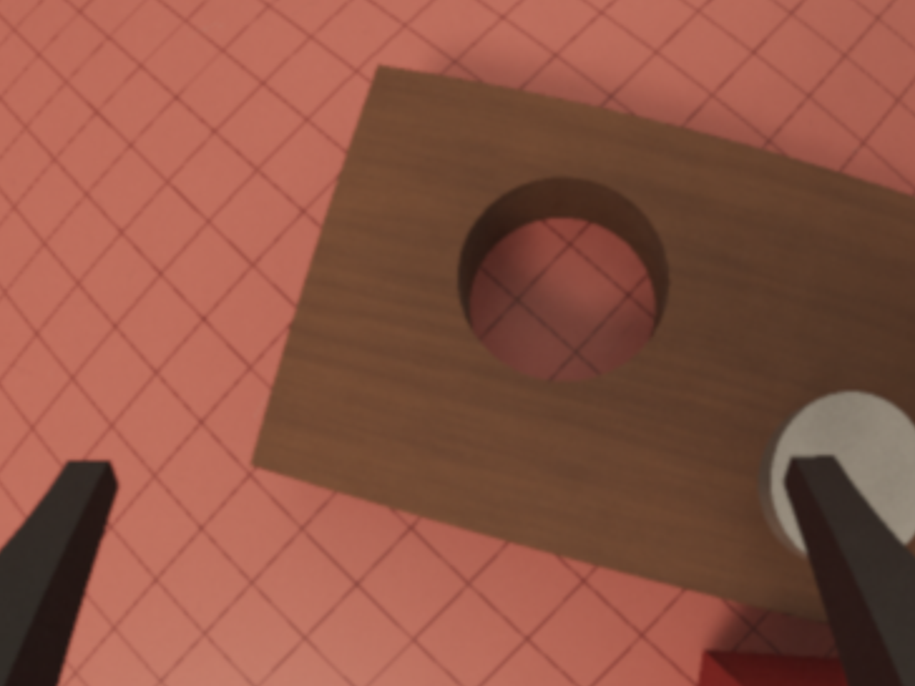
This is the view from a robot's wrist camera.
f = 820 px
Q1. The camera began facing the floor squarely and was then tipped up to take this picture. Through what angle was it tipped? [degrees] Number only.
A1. 13

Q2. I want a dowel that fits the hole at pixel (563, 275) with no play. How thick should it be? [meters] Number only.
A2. 0.04

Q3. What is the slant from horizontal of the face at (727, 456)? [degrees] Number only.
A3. 0

